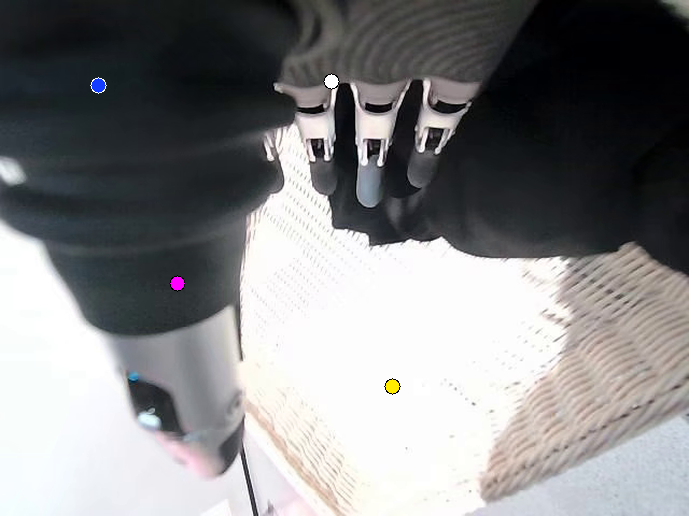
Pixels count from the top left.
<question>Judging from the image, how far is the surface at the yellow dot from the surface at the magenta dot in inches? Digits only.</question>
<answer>10.4</answer>
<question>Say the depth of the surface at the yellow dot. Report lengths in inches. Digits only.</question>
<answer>11.8</answer>
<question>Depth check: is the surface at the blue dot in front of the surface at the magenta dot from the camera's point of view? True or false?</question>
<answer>true</answer>
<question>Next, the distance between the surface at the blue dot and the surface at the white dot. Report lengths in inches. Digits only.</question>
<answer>2.0</answer>
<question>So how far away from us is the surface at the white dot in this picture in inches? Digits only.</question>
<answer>3.2</answer>
